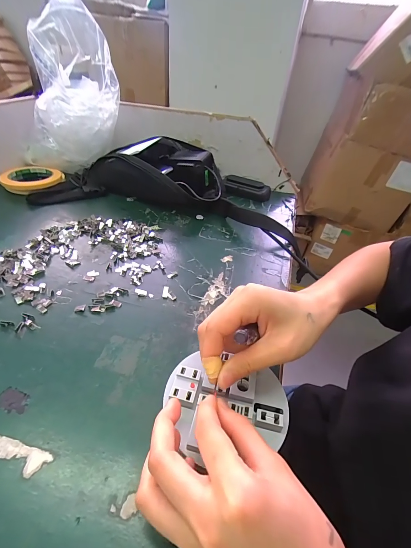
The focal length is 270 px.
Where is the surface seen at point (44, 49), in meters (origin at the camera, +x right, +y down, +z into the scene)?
(-0.260, -0.362, 0.438)

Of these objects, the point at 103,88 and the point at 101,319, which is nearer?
the point at 101,319

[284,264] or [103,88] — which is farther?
[103,88]

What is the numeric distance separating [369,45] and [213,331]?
1.63m

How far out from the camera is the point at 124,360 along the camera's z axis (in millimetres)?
265

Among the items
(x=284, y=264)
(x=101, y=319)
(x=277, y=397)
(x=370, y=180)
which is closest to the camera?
(x=277, y=397)

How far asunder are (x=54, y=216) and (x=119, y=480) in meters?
0.42

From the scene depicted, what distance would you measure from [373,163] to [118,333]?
4.383 ft

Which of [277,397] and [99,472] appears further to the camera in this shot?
[277,397]

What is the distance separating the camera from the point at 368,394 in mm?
254

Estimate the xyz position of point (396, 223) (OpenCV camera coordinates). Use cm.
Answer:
(92.6, -24.6, 132.0)

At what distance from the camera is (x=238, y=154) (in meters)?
0.58

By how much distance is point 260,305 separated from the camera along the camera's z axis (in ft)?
0.68

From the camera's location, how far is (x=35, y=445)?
20.7 cm

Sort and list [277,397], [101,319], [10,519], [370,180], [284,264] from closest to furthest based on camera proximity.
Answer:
[10,519]
[277,397]
[101,319]
[284,264]
[370,180]

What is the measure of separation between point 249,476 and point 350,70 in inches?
67.75

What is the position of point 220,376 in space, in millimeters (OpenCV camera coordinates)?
(12, 78, 206)

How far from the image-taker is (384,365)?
0.845ft

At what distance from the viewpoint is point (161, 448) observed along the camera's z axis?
6.36 inches

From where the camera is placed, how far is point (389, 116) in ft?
3.66

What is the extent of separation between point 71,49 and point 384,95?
1173 mm

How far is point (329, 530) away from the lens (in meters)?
0.14

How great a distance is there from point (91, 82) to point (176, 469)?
64.6 cm
